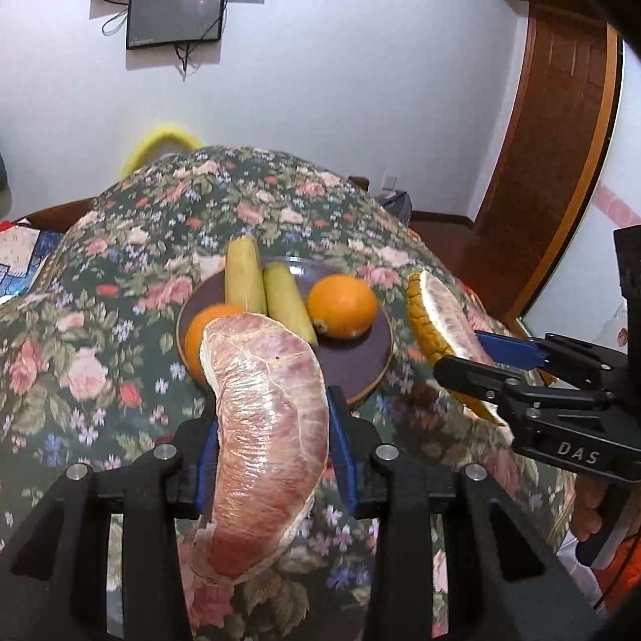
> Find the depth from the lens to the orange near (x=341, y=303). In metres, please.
0.248 metres
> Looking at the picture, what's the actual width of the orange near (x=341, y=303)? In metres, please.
0.062 metres
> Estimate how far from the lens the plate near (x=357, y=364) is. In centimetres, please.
25.0 centimetres
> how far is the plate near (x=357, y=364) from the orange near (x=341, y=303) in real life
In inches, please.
2.1 inches
